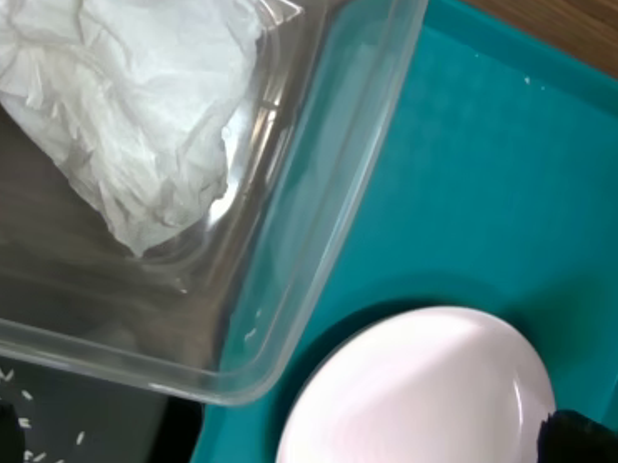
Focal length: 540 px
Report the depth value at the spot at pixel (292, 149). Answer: 281 mm
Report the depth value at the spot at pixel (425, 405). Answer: 341 mm
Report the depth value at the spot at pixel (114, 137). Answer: 221 mm
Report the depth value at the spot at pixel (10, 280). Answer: 252 mm
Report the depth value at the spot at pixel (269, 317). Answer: 204 mm
